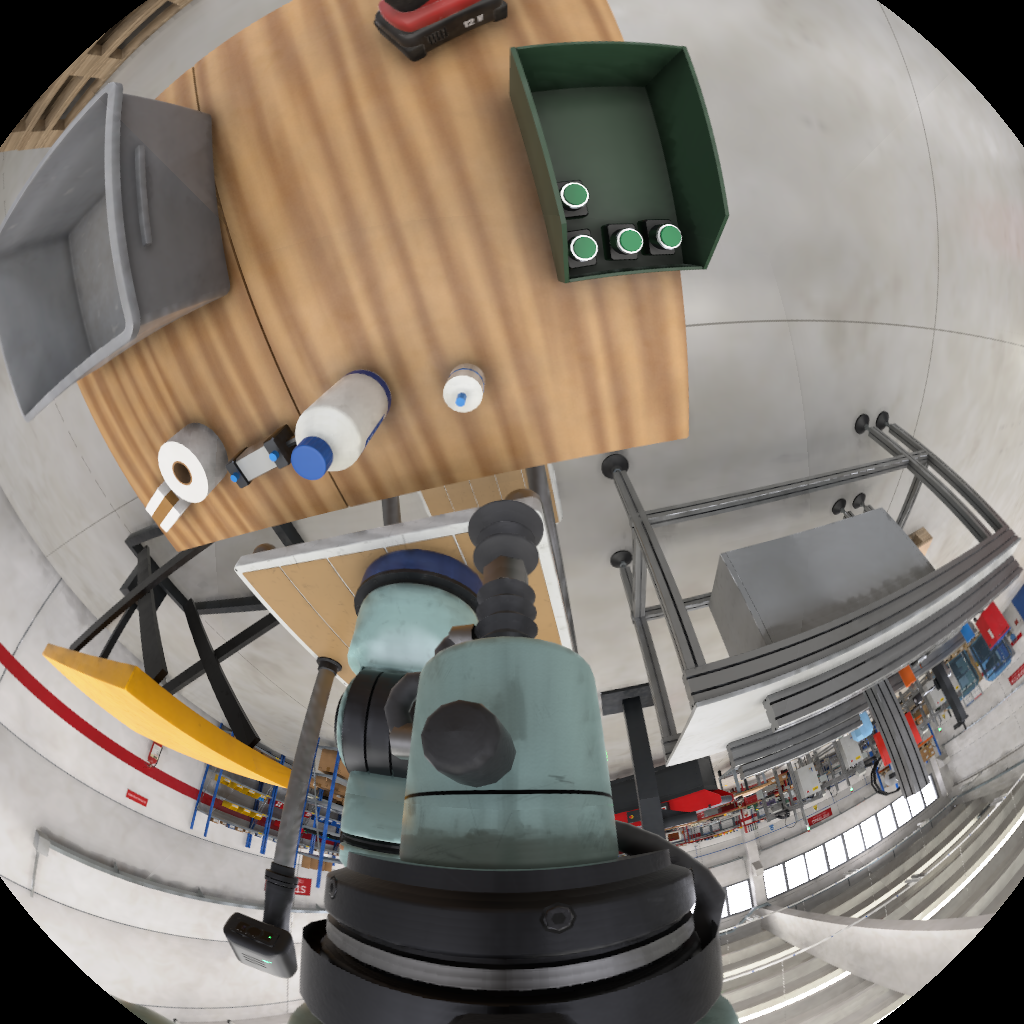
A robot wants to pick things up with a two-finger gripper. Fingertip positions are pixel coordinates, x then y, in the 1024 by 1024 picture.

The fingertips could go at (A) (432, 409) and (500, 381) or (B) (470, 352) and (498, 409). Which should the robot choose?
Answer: A

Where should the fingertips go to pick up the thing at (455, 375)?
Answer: [[436, 383], [491, 399]]

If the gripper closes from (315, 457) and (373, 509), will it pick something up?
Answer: No

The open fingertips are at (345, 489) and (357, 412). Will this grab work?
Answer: No

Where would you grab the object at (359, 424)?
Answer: [[289, 422], [347, 477]]

